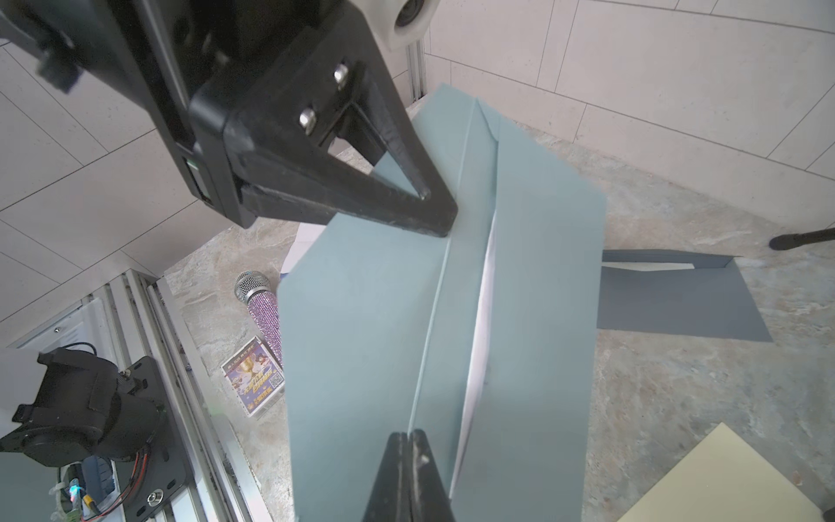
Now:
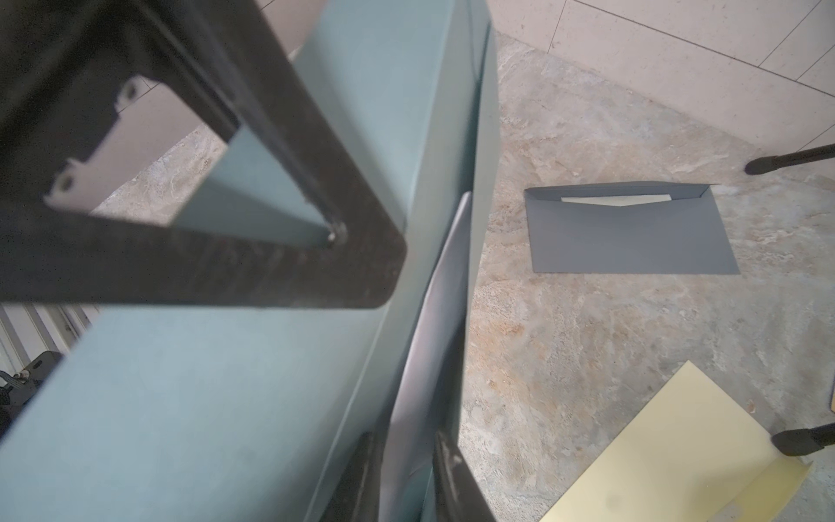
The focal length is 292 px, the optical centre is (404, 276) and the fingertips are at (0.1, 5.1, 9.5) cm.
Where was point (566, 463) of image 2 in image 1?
[594, 513]
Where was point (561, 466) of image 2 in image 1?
[588, 515]
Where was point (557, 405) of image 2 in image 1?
[584, 452]
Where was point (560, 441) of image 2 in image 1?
[588, 489]
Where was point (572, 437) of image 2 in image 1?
[600, 487]
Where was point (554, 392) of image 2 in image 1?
[582, 438]
